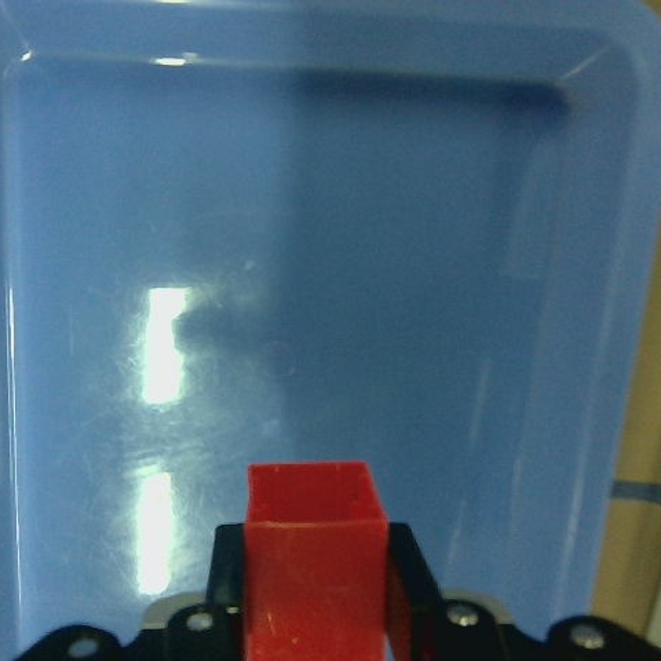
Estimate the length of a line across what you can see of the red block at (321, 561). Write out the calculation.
Physical size: about 2.9 cm
Edge pixels: (245, 561), (386, 561)
Apparent size = 386 - 245 = 141 px
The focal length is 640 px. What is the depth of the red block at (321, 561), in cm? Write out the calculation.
Depth = focal length * physical size / apparent size = 640 * 2.9 / 141 = 13.2 cm
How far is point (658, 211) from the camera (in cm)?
21.8
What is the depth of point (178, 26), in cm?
21.8
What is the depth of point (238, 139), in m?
0.241
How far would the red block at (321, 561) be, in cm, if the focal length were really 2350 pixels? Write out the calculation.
Depth = focal length * physical size / apparent size = 2350 * 2.9 / 141 = 48.3 cm
